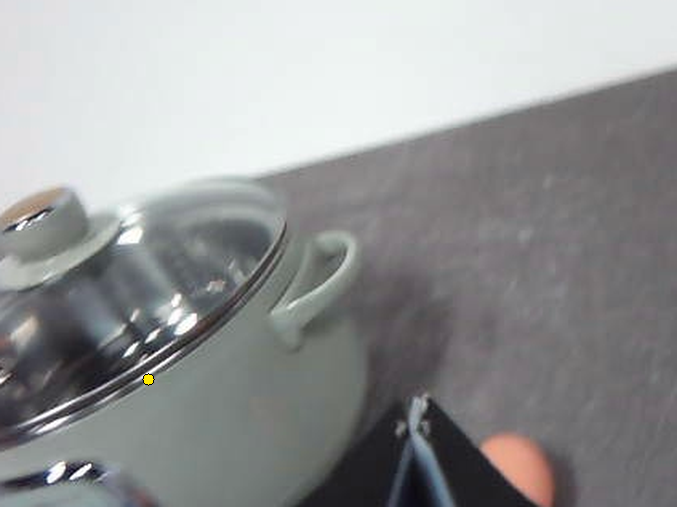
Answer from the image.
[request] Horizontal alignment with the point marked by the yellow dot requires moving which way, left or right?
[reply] left
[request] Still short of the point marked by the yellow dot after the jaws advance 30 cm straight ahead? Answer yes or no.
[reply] No
